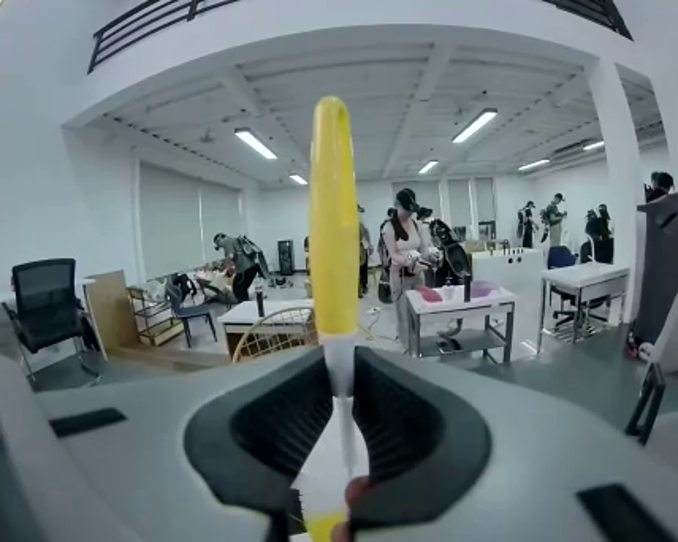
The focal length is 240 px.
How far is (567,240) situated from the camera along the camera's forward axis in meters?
4.328

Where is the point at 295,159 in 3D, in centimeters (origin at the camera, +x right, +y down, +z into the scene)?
(-90.4, -223.5, 444.5)

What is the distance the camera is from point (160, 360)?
2273 mm

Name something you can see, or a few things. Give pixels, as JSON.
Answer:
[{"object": "yellow handle", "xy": [331, 195]}]

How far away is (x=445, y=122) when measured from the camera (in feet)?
10.262

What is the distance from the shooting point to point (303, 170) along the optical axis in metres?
4.801

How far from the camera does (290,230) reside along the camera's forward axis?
210.19 inches

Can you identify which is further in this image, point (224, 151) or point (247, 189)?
point (247, 189)

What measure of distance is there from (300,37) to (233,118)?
76.05 inches

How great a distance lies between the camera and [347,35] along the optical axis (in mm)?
1142

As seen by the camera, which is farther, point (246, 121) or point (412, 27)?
point (246, 121)

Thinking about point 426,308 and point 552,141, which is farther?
point 552,141

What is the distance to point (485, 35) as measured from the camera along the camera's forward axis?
3.375 feet

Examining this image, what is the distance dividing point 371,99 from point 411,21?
1.498m

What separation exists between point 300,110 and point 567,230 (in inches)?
250.06

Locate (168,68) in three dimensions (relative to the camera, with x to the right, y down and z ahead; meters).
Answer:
(-1.346, -1.477, 1.210)

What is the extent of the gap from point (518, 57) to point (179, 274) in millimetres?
5670

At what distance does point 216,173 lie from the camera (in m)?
4.450
